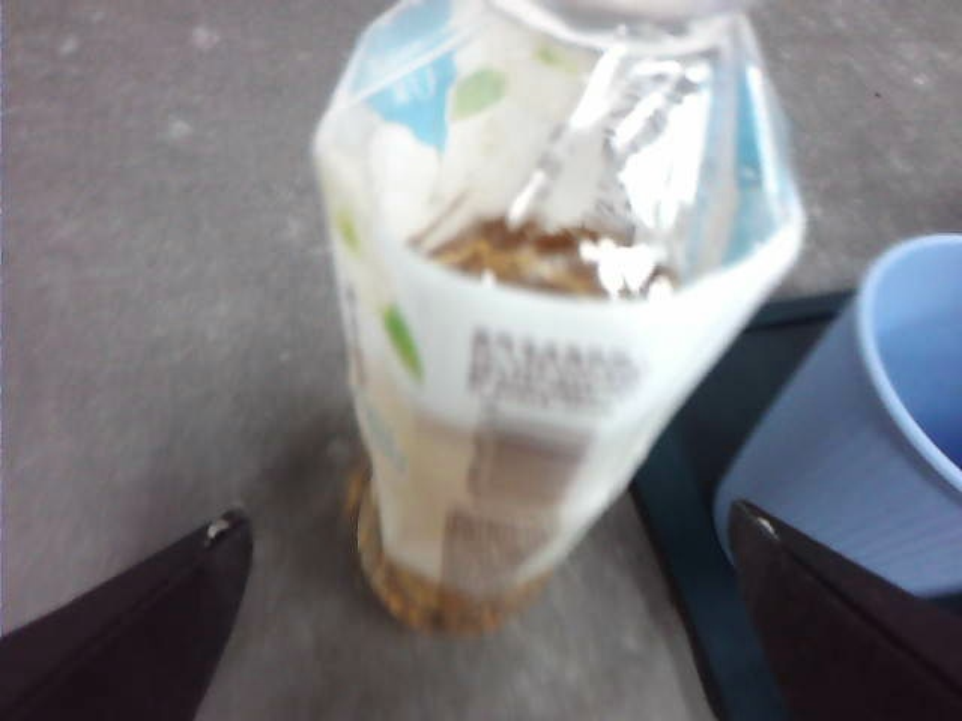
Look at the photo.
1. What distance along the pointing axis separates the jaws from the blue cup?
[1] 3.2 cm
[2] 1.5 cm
[1] 3.2 cm
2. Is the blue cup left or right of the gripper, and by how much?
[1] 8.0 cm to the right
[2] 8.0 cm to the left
[1] 8.0 cm to the right
